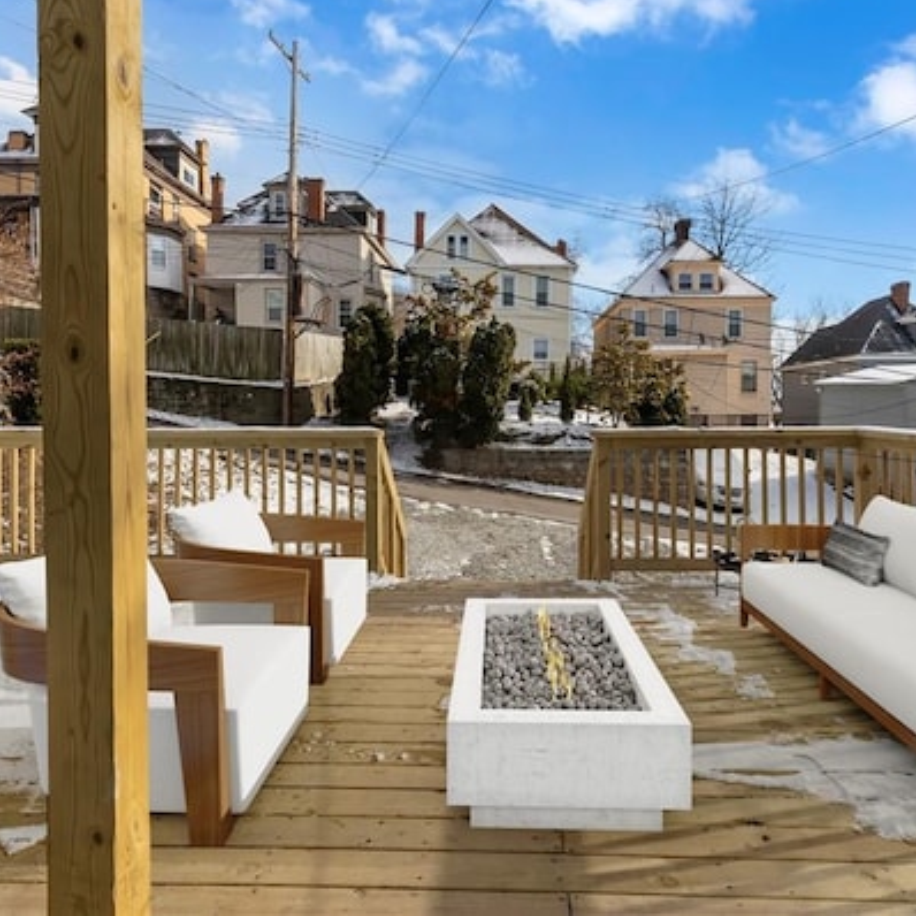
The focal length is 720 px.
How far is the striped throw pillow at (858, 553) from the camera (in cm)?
338.1
